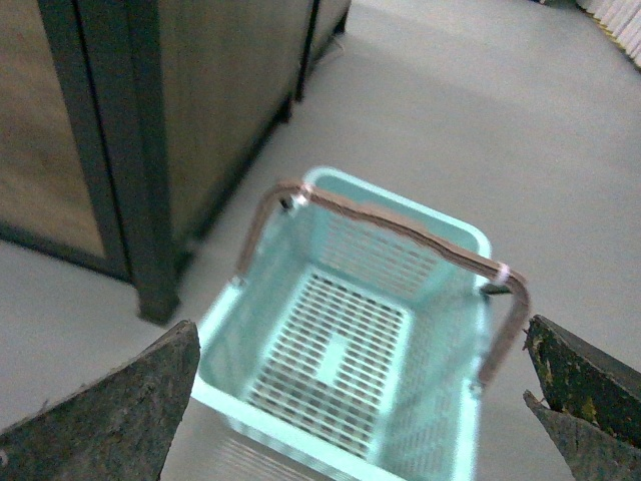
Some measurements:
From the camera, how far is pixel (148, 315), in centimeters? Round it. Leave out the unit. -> 57
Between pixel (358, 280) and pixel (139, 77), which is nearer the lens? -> pixel (139, 77)
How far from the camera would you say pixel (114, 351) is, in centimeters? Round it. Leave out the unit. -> 54
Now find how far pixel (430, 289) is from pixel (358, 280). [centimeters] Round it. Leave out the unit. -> 12
